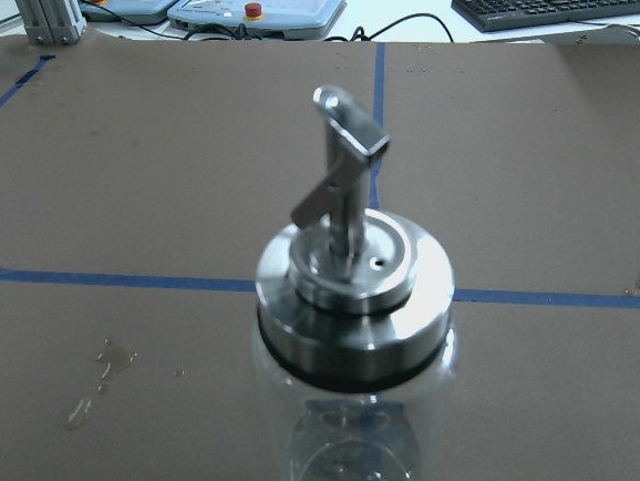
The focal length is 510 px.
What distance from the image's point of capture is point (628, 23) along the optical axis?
88.9 cm

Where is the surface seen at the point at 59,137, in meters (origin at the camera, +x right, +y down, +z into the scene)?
(-0.250, -0.098, 0.493)

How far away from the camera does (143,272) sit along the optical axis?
1.184 feet

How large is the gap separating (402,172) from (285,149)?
110 mm

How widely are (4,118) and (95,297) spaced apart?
0.30 metres

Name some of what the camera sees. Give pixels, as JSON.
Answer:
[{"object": "clear sauce", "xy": [352, 462]}]

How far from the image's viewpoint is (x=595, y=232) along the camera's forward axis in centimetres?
37.6

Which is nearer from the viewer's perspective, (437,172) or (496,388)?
(496,388)

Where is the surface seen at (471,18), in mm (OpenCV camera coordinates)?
(271, -398, 913)

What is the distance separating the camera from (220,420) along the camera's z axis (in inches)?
10.98

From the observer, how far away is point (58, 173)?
45.1 cm

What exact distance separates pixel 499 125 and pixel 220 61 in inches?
12.90

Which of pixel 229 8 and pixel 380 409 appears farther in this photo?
pixel 229 8

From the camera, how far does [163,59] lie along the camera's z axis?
61.3 centimetres

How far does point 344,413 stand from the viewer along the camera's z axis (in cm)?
13.2

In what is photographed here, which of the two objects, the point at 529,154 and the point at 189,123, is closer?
the point at 529,154

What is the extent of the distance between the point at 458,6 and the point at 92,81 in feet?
2.26

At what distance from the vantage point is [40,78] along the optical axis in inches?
23.03
